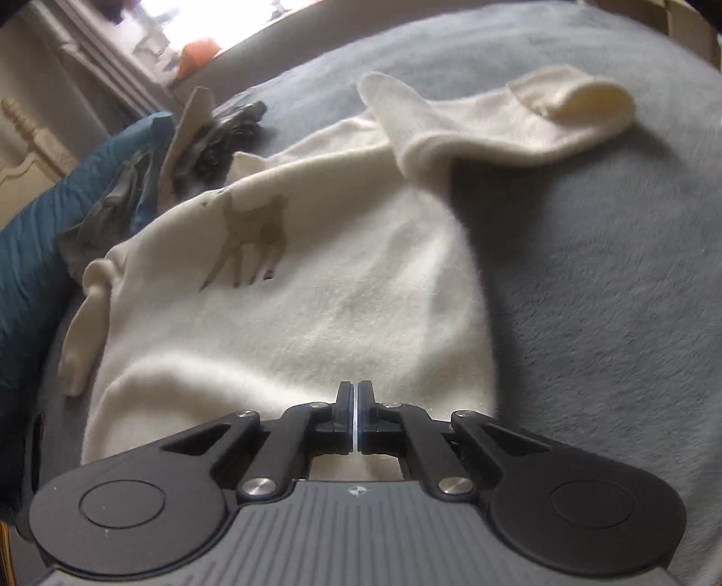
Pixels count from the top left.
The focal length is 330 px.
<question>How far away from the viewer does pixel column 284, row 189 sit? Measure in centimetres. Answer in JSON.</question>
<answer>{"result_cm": 28.8}</answer>
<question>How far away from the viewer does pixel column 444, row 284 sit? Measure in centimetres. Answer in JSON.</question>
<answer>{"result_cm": 19.0}</answer>
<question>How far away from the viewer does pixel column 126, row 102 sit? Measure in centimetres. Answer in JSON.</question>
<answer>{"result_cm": 107.3}</answer>
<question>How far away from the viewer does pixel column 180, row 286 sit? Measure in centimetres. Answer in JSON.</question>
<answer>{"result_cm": 32.0}</answer>
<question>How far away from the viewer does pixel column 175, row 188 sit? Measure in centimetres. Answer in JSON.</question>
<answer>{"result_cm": 46.3}</answer>
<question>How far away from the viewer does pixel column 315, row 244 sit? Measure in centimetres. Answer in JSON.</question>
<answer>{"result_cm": 26.6}</answer>
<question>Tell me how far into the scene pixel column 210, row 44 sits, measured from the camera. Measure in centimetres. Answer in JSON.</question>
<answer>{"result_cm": 120.5}</answer>
